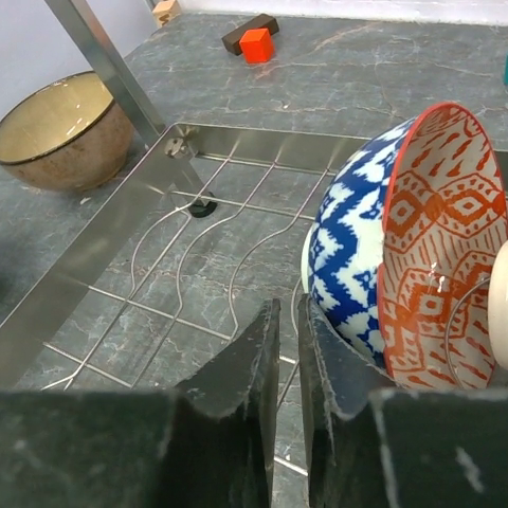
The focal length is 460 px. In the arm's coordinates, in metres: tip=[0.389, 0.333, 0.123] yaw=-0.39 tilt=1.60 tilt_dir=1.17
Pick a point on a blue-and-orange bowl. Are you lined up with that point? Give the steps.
Blue-and-orange bowl: pixel (356, 233)
Spot straight below the gripper: (347, 427)
Error right in the image ≈ 0.026 m
Error up in the image ≈ 0.005 m
Image right, in the arm's axes = (cos(yaw), sin(yaw)) = (cos(-0.39), sin(-0.39)) = (0.925, -0.380)
Image up, in the arm's axes = (-sin(yaw), cos(yaw)) = (0.380, 0.925)
Move = error right × image right + error up × image up = 0.026 × (0.925, -0.380) + 0.005 × (0.380, 0.925) = (0.026, -0.005) m
Target = tip + move = (0.389, 0.333) + (0.026, -0.005) = (0.415, 0.328) m
Distance to move = √(0.026² + (-0.005)²) = 0.026 m
Lined up (within 0.02 m)? 0.026 ≥ 0.02, so no
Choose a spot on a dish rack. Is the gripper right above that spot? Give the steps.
Dish rack: pixel (91, 265)
Spot straight below the gripper: (347, 427)
Error right in the image ≈ -0.137 m
Error up in the image ≈ 0.090 m
Image right, in the arm's axes = (cos(yaw), sin(yaw)) = (cos(-0.39), sin(-0.39)) = (0.925, -0.380)
Image up, in the arm's axes = (-sin(yaw), cos(yaw)) = (0.380, 0.925)
Move = error right × image right + error up × image up = -0.137 × (0.925, -0.380) + 0.090 × (0.380, 0.925) = (-0.093, 0.135) m
Target = tip + move = (0.389, 0.333) + (-0.093, 0.135) = (0.296, 0.468) m
Distance to move = √((-0.093)² + 0.135²) = 0.164 m
Lined up (within 0.02 m)? 0.164 ≥ 0.02, so no
